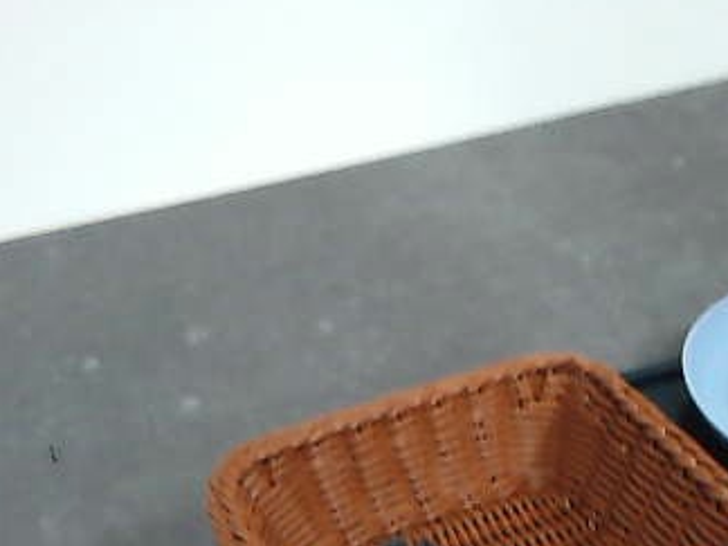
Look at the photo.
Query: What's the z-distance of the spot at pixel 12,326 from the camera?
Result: Somewhere near 664 millimetres.
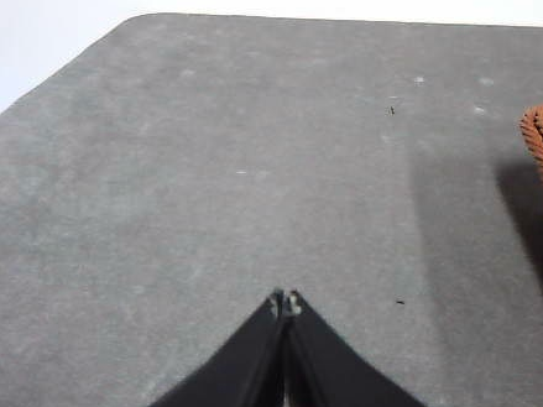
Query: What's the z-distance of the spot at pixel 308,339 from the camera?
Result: Somewhere near 104 millimetres.
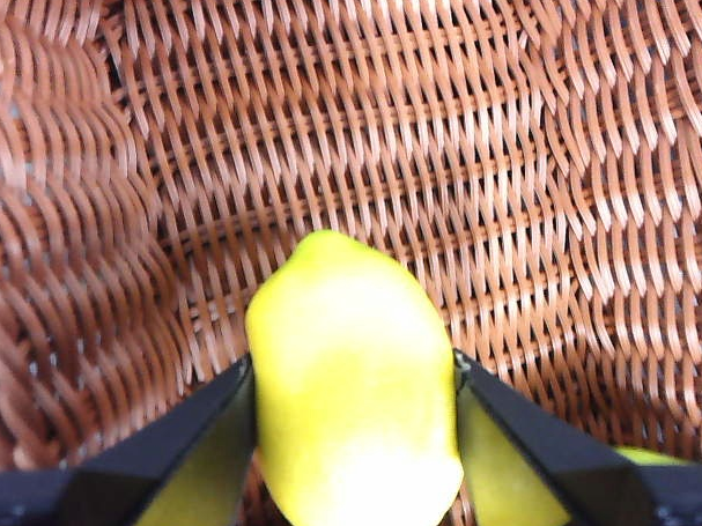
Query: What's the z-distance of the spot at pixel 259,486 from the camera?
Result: Somewhere near 171 millimetres.
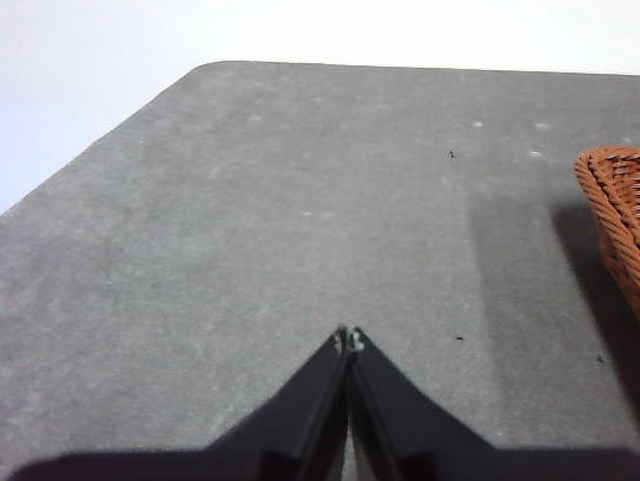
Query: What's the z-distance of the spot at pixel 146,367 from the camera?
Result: Somewhere near 282 millimetres.
